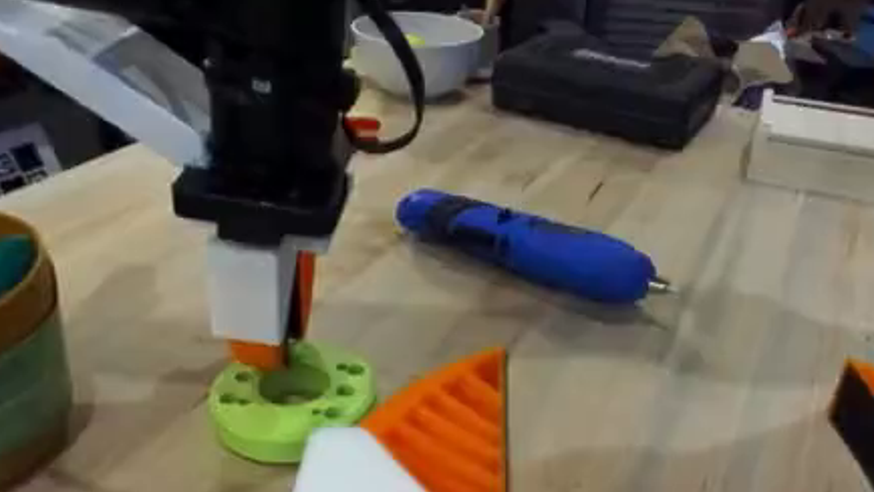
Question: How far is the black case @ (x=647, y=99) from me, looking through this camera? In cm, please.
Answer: approximately 75.7 cm

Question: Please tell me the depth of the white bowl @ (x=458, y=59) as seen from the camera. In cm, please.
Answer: approximately 82.3 cm

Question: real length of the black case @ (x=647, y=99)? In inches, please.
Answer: approximately 9.7 in

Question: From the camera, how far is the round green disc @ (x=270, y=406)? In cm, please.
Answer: approximately 38.7 cm

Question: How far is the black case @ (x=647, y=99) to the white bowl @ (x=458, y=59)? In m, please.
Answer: approximately 0.220 m

